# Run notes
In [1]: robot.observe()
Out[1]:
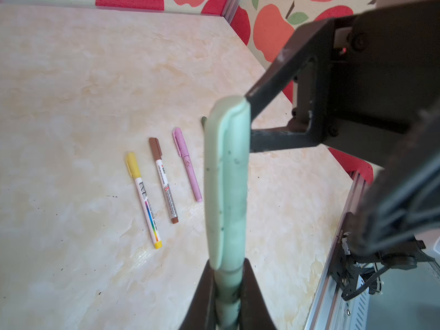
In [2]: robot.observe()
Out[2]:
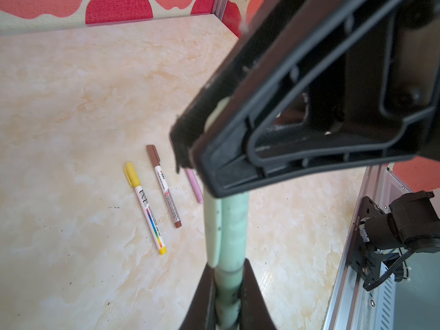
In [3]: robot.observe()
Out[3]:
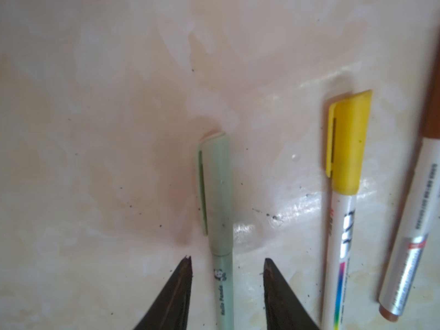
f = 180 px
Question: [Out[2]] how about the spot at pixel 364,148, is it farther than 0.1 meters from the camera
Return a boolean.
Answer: False

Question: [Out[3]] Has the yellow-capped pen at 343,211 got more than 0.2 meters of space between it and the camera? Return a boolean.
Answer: False

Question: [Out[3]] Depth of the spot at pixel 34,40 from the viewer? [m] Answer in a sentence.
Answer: It's 0.084 meters away.

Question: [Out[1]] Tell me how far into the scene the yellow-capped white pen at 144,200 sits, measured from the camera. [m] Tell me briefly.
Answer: Estimated at 0.276 meters.

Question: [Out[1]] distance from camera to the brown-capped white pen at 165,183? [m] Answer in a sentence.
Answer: It's about 0.300 meters away.

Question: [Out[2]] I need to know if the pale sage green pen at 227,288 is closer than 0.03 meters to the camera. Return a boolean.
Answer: False

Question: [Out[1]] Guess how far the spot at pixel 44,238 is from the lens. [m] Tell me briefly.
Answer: Roughly 0.220 meters.

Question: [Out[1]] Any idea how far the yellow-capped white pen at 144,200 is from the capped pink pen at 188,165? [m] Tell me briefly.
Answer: Estimated: 0.092 meters.

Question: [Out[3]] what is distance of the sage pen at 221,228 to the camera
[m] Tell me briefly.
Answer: Looks like 0.091 meters.

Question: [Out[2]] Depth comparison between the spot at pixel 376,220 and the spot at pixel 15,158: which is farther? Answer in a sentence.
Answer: The farther one is the spot at pixel 376,220.

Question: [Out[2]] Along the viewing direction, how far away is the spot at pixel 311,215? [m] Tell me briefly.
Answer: Somewhere near 0.389 meters.

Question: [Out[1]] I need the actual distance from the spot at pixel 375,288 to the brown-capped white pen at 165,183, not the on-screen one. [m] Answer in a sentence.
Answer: They're about 0.527 meters apart.

